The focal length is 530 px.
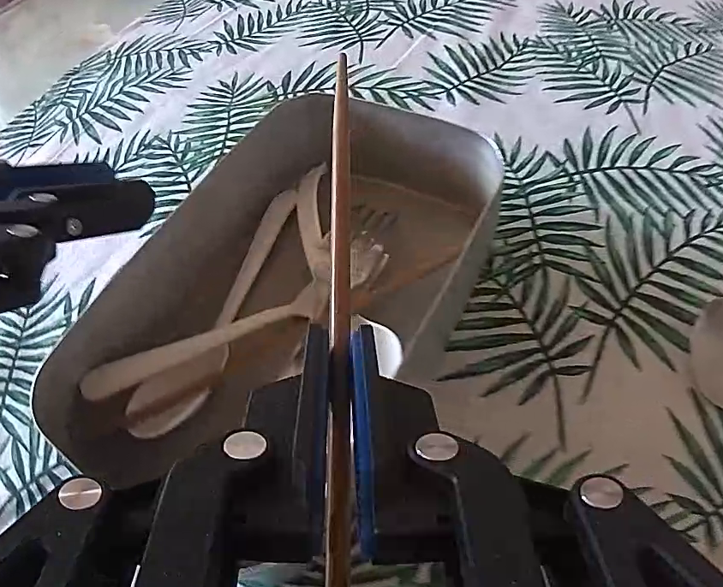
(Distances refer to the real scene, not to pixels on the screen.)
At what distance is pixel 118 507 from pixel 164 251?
16.4cm

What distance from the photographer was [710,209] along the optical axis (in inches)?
10.02

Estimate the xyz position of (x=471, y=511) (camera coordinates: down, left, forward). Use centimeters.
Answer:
(3.2, -1.6, 7.1)

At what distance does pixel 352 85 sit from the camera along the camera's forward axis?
348 millimetres

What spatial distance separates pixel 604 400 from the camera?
207mm

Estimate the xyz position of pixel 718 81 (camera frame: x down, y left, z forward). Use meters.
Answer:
(-0.151, -0.281, 0.317)

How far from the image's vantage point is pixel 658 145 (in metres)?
0.286

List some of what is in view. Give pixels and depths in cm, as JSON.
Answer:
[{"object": "metal tray", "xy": [454, 166], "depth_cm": 24.6}, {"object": "brown chopstick", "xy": [340, 183], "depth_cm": 16.0}]

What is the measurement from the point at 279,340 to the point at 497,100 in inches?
8.37

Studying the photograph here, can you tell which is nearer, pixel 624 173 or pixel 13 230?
pixel 13 230

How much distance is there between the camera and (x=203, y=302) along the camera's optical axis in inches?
9.66

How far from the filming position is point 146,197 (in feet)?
0.559

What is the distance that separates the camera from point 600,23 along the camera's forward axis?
37.0cm

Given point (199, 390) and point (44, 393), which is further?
point (199, 390)

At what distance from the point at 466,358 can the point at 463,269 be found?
0.047 m

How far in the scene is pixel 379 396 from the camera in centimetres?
9.8

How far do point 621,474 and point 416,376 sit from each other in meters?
0.096

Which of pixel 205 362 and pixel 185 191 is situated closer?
pixel 205 362
